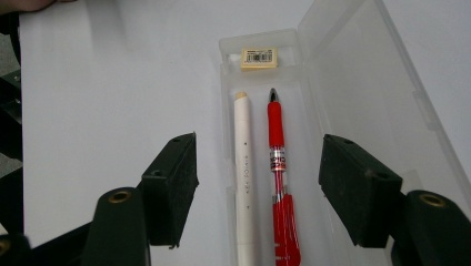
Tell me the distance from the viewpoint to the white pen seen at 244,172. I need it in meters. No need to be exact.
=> 0.18 meters
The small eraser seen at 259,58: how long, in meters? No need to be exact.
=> 0.03 meters
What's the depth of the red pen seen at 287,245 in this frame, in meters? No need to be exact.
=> 0.16 meters
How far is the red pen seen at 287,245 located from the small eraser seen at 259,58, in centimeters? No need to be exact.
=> 15 centimeters
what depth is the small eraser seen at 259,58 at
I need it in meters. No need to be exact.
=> 0.22 meters
